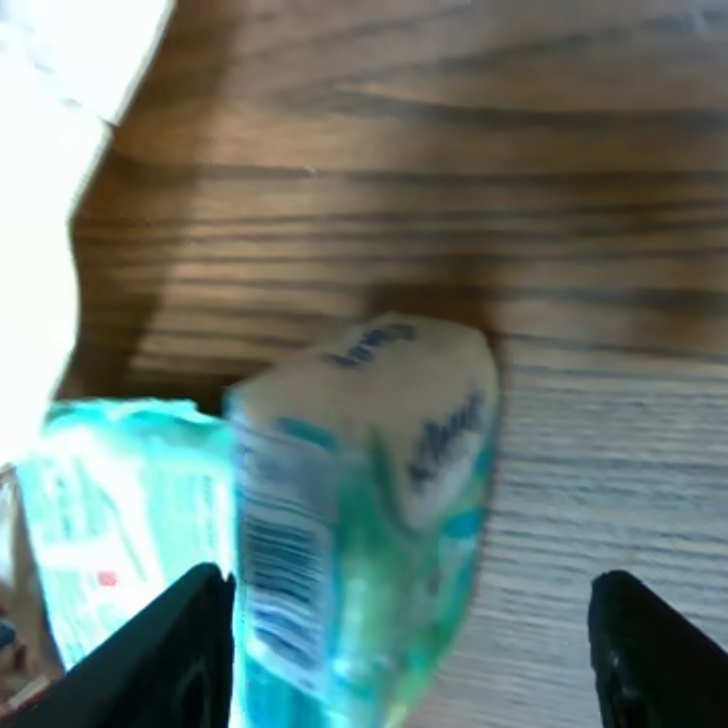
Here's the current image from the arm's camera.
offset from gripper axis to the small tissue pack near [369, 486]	0.9 centimeters left / 1.6 centimeters up
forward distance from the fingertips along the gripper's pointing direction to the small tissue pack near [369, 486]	0.5 centimeters
